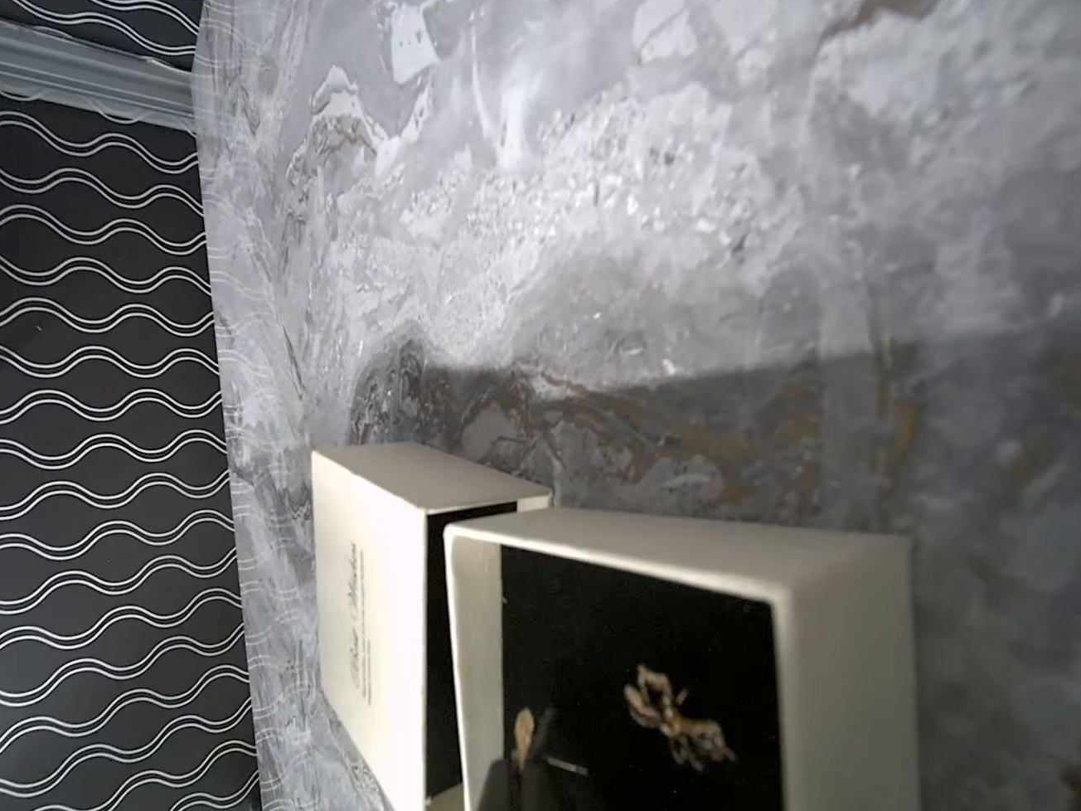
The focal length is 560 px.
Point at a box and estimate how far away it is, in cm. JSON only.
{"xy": [558, 563], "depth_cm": 9.6}
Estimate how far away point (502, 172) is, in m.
0.142
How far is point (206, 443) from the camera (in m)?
0.610
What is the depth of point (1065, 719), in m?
0.064
